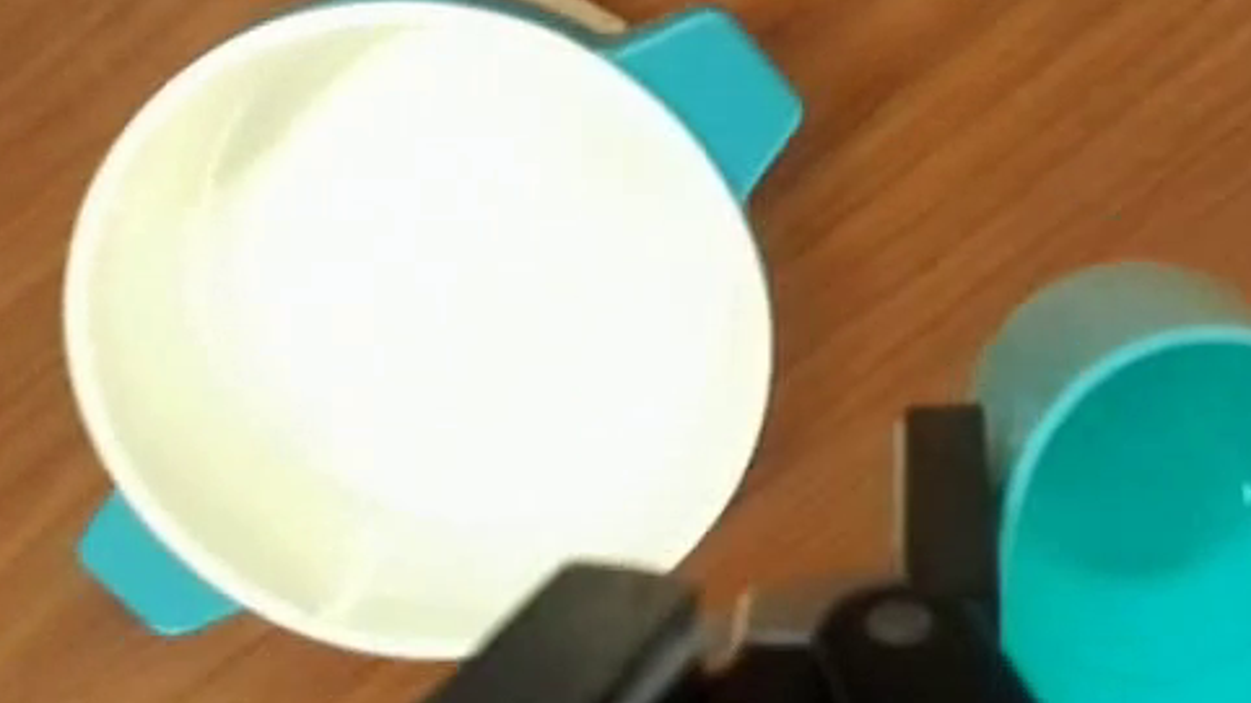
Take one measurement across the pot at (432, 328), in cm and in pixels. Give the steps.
Physical size ~ 12.3 cm
Opposite edges: (63, 273), (773, 351)
Size in pixels = sqrt((773 - 63)**2 + (351 - 273)**2) = 714 px
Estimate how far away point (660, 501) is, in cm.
38.2
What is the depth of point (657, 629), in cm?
12.1
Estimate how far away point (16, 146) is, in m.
0.380
